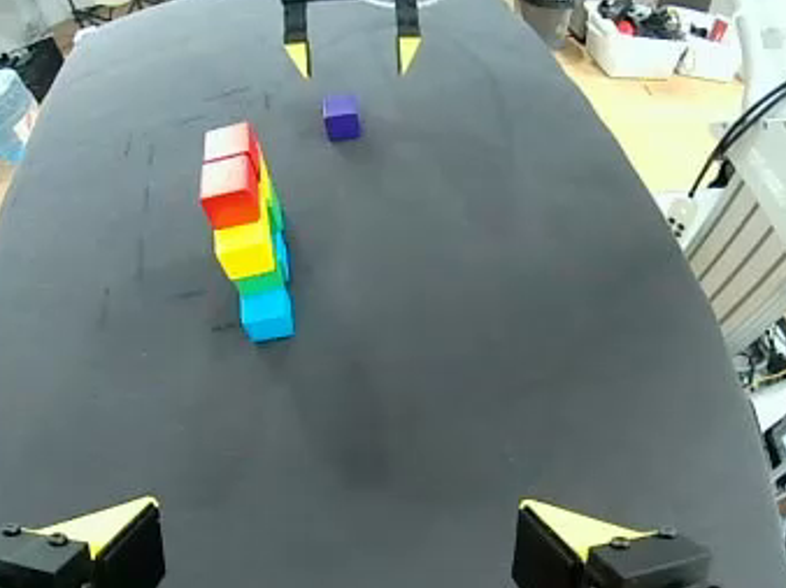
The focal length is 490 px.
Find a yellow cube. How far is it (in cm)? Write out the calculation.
Location: (245, 247)
Opposite edges: (214, 247), (271, 236)
Apparent span = √((271 - 214)² + (247 - 236)²) = 58 px
Real span ≈ 3.5 cm
Distance from the camera = focal length · real span / apparent span = 490 · 3.5 / 58 = 29.6 cm
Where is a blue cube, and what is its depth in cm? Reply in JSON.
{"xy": [270, 307], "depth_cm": 33.0}
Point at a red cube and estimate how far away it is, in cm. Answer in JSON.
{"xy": [229, 180], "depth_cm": 27.0}
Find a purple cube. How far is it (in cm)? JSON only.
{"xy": [343, 119], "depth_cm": 41.9}
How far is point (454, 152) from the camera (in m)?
0.42
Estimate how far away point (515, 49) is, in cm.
48.7
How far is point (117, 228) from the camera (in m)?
0.43
